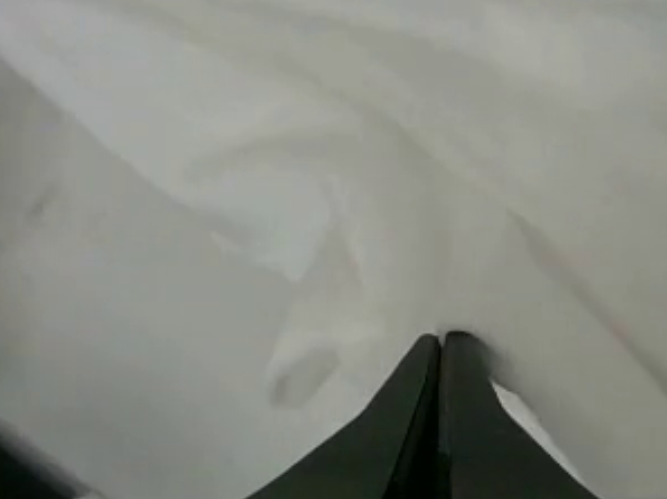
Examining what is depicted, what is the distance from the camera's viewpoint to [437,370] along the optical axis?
0.127 meters

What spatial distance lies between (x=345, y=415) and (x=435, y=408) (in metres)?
0.205

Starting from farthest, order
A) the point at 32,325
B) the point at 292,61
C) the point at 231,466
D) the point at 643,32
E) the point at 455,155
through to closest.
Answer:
the point at 32,325 > the point at 231,466 > the point at 292,61 > the point at 455,155 > the point at 643,32

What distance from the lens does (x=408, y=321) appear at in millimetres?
286

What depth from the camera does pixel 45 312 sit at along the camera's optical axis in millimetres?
441

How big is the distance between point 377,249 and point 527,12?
0.092m

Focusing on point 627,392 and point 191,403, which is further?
point 191,403

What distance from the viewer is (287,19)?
313 millimetres

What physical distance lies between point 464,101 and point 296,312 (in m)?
0.103

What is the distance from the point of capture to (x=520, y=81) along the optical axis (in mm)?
252

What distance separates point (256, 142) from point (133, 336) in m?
0.116

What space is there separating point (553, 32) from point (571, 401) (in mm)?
106

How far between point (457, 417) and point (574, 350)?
151 mm

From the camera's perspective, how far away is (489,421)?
0.103 meters

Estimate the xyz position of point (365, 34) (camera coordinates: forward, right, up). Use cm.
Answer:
(29.0, 1.1, 7.1)

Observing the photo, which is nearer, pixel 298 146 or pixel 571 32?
pixel 571 32

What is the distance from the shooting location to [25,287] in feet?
1.482

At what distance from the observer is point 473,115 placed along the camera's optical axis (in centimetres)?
26.4

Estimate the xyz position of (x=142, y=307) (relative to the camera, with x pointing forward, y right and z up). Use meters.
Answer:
(0.388, -0.079, -0.024)

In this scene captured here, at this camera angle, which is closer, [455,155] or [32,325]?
[455,155]

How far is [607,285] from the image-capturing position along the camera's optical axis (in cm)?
23.7

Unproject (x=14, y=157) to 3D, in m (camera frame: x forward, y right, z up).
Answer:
(0.451, -0.151, 0.044)

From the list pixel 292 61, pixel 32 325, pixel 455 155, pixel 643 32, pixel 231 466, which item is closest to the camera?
pixel 643 32
